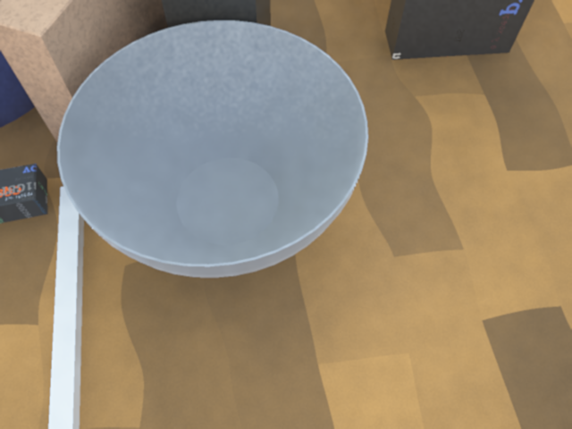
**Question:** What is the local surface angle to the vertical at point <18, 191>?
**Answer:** 90°.

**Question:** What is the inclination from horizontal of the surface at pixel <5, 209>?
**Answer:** 89°.

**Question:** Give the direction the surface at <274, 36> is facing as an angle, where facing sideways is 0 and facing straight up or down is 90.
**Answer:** 5°.

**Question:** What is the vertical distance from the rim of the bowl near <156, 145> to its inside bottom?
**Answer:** 6.6 centimeters.

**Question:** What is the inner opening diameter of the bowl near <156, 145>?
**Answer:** 14.1 centimeters.

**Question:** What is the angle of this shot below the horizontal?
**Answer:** 60°.

